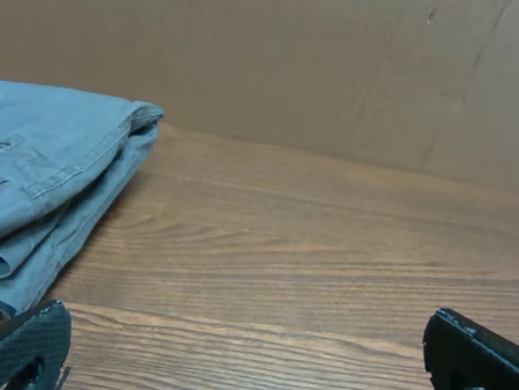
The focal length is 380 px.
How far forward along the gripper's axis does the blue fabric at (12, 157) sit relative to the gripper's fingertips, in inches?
approximately 7.4 inches
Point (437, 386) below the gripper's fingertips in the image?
yes
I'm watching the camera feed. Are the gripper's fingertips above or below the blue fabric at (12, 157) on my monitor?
below
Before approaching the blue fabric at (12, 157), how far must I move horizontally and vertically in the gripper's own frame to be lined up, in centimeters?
left: 17.8 centimeters, down: 2.9 centimeters
